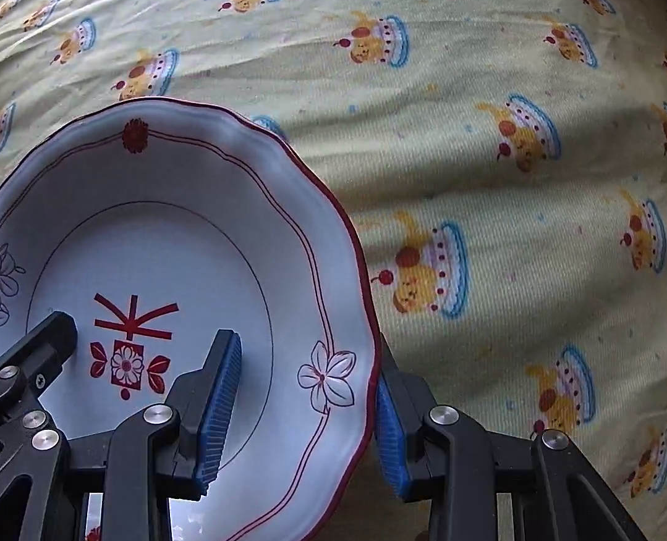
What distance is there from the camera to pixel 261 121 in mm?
148

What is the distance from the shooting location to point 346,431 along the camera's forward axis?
89mm

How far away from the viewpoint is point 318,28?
0.160 metres

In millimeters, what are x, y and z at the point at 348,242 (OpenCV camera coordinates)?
(4, -7, 99)

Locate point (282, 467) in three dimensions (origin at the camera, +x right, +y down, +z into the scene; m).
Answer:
(-0.013, 0.054, 0.093)

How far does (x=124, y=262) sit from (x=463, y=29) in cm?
19.1

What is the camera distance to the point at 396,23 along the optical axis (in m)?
0.160

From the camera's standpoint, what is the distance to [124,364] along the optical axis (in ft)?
0.391

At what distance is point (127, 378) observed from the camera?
0.118m

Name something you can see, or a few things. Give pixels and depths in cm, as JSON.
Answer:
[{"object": "tablecloth", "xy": [548, 102], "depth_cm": 14.5}]

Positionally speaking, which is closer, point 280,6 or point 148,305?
point 148,305

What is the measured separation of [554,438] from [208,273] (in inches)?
4.34

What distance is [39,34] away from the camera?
16.8 cm

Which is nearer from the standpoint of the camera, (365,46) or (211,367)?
(211,367)

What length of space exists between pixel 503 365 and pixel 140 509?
0.127 m

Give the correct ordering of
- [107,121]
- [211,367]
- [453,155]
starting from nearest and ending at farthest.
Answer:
[211,367] < [107,121] < [453,155]

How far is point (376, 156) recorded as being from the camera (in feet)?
0.473

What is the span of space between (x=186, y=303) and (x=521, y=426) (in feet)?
0.438
